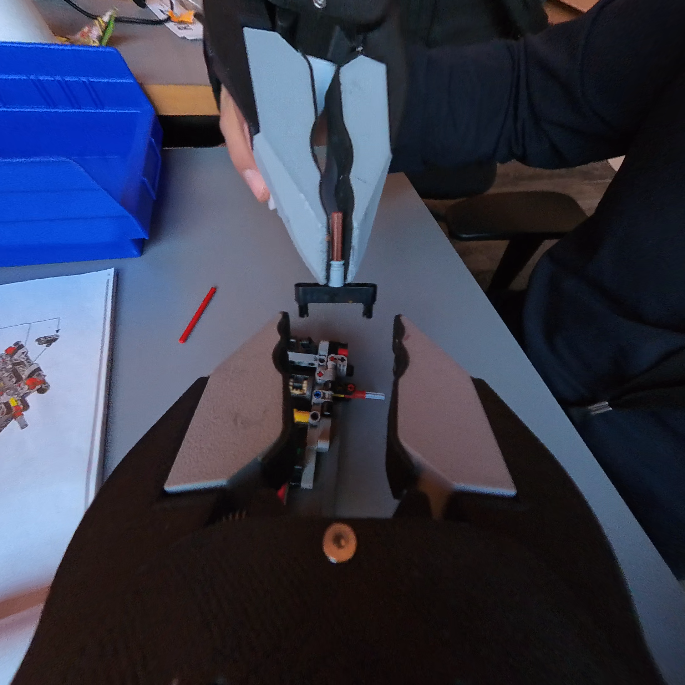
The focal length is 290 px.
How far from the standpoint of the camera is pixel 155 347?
242mm

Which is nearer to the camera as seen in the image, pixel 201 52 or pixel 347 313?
pixel 347 313

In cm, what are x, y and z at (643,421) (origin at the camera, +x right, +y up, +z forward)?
(24.0, -6.3, 23.0)

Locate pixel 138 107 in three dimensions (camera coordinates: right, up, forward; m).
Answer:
(-0.239, 0.275, 0.336)

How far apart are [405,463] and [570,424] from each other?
25.4 cm

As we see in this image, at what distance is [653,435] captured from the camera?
0.225 m

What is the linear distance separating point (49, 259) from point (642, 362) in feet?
1.709

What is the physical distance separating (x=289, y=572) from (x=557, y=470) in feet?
0.201

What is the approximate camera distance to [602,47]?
23.2cm

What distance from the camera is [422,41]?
29.20 inches

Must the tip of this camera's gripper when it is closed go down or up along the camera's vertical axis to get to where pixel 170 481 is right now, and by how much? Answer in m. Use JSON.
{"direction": "down", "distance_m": 0.046}

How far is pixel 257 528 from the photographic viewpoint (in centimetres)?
5.2

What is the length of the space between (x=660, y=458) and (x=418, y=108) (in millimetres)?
352

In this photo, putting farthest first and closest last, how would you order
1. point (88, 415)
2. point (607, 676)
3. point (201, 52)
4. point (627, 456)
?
point (201, 52)
point (627, 456)
point (88, 415)
point (607, 676)

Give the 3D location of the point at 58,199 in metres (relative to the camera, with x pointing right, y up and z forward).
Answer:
(-0.218, 0.110, 0.221)

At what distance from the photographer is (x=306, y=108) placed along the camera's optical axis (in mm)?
121

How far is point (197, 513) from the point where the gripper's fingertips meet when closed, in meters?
0.111

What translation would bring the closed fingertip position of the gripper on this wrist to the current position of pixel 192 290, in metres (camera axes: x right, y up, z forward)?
(-0.144, 0.035, 0.124)

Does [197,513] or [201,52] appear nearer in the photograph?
[197,513]

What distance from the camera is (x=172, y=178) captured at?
0.358 metres

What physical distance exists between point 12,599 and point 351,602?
233mm

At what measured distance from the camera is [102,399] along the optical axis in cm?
21.2

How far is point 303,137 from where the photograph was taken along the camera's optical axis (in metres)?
0.120

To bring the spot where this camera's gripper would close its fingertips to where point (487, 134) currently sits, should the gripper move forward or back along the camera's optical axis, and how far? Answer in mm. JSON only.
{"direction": "forward", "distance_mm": 134}

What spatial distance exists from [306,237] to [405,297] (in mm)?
191

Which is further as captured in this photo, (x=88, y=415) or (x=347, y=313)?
(x=347, y=313)

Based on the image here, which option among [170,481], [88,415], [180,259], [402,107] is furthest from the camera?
[180,259]
